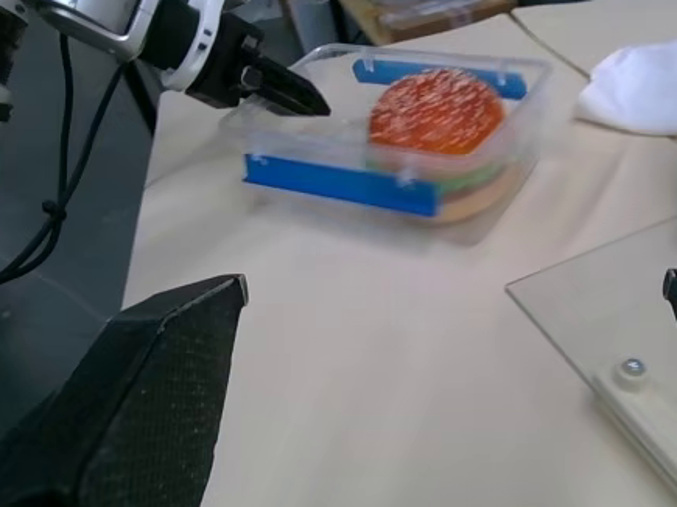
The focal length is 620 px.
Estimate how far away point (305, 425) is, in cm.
28.5
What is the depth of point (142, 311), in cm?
7.7
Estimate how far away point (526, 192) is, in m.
0.412
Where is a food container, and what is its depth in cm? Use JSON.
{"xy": [321, 156], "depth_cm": 37.2}
